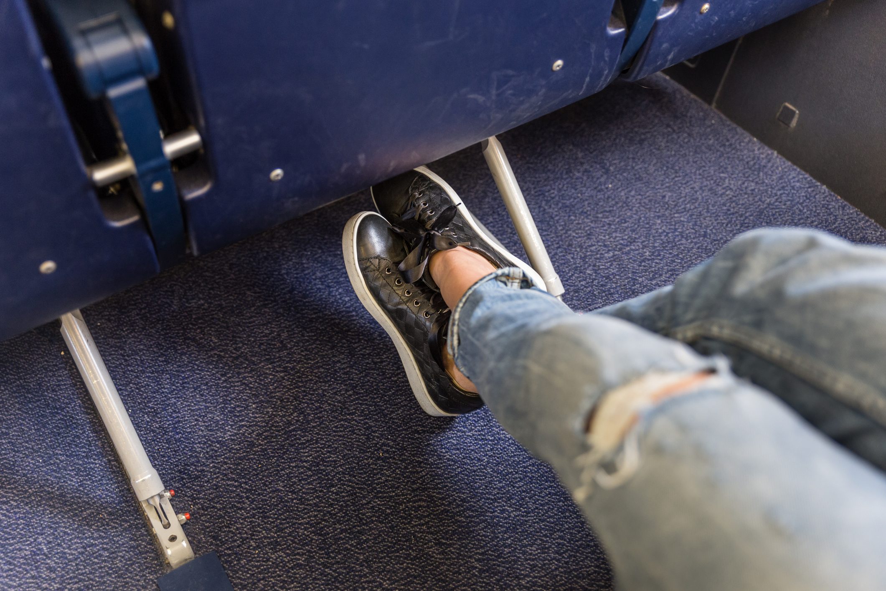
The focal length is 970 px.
the white metal support bar seen at (x=128, y=443) distance from lens = 101.4 cm.
